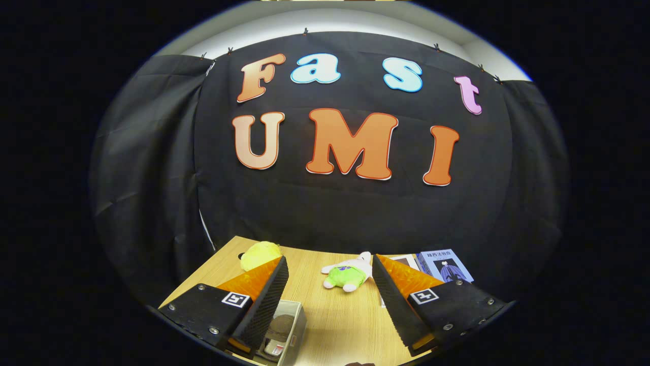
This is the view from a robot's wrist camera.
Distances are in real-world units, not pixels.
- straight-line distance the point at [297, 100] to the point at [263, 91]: 20 cm.
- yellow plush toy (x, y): [260, 254]
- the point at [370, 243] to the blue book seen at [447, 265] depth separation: 34 cm.
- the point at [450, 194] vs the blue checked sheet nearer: Not found.
